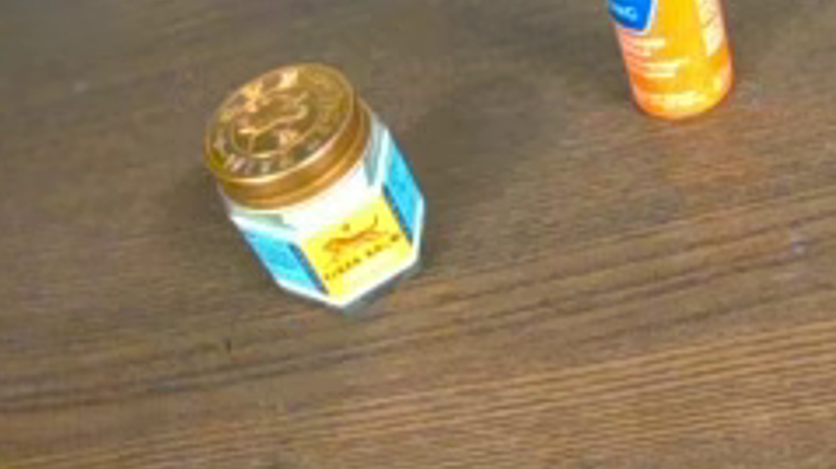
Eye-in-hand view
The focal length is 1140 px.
- Planning a pinch grasp on the jar at pixel 306,159: how wide is it? Use a full sentence.
- The jar at pixel 306,159 is roughly 0.043 m across.
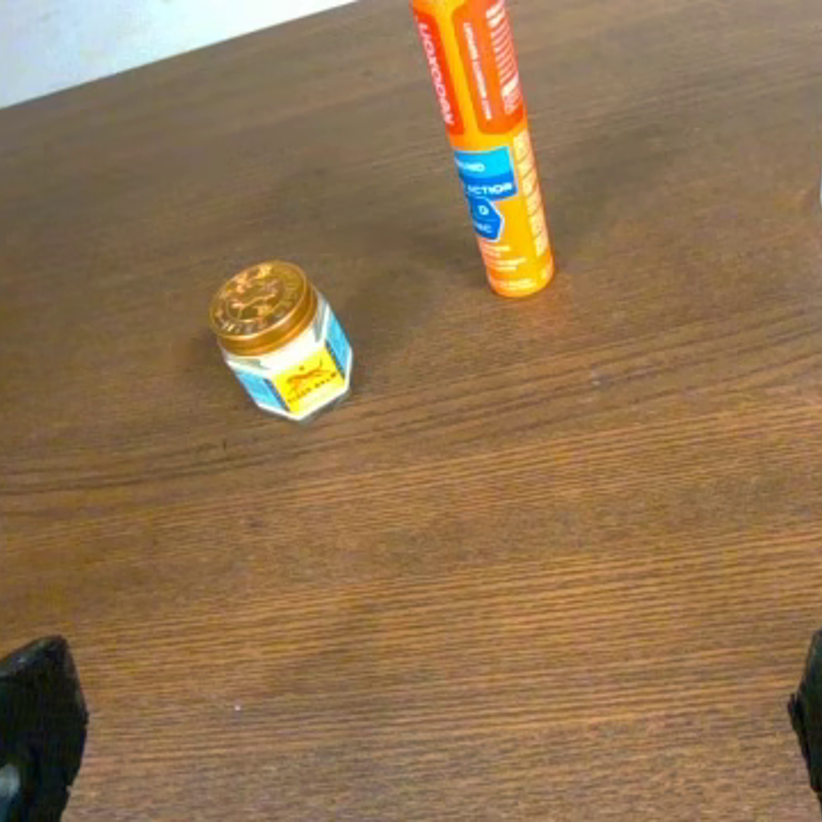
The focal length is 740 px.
- Planning a pinch grasp on the small gold-lidded jar at pixel 275,323: how wide is it? Use a full sentence.
- The small gold-lidded jar at pixel 275,323 is roughly 0.042 m across.
